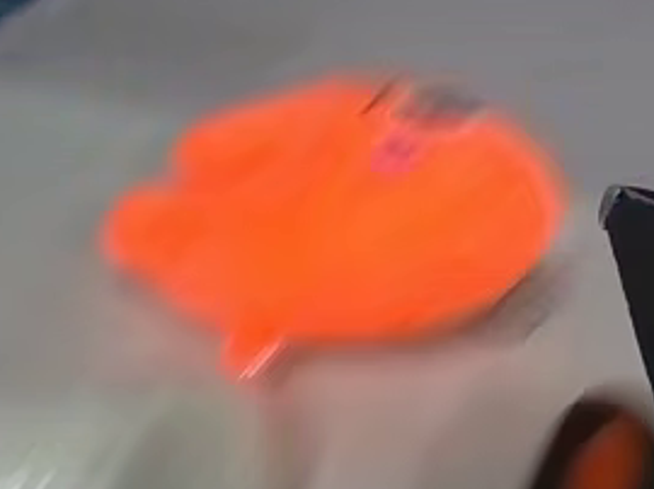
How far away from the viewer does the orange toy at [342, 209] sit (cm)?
Roughly 24.5 centimetres
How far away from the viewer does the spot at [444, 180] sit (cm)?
Roughly 24.6 centimetres
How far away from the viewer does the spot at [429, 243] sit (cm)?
Roughly 23.9 centimetres
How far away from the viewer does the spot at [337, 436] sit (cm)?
Roughly 23.9 centimetres
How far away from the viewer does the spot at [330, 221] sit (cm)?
Roughly 24.4 centimetres
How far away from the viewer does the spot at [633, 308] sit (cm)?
Roughly 10.6 centimetres
